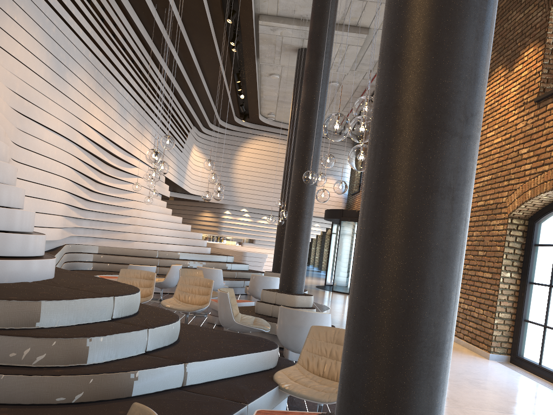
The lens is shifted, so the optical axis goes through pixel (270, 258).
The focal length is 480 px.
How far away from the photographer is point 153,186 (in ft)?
29.6

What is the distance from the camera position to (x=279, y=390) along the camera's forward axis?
355cm

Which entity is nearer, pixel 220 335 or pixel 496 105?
pixel 220 335

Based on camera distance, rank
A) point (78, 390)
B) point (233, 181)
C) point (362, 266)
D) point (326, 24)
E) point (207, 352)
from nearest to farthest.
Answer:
1. point (362, 266)
2. point (78, 390)
3. point (207, 352)
4. point (326, 24)
5. point (233, 181)

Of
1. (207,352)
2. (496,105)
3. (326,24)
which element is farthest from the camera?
(496,105)

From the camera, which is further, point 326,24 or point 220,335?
point 326,24

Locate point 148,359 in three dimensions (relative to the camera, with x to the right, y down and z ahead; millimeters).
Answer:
(-802, 660, 3125)

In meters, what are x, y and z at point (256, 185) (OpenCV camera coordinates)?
(-0.59, -2.95, 19.17)

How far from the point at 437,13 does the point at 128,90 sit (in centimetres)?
859

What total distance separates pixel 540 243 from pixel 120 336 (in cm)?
636

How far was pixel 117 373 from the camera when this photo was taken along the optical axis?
280 centimetres

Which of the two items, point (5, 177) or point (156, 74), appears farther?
point (156, 74)

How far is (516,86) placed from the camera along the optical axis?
7456 millimetres

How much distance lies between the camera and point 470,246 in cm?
843

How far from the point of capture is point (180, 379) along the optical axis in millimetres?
3144

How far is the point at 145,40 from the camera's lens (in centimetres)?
978

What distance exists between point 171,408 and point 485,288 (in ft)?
21.1

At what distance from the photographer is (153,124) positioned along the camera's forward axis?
37.0 feet

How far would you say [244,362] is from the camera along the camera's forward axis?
3.61 meters

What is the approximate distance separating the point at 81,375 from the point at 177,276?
673 centimetres

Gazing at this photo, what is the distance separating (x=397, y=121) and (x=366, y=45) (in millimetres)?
10520

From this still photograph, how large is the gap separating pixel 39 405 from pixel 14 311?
1.84 feet

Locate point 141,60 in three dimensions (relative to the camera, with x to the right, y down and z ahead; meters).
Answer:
(-2.70, -4.15, 9.96)
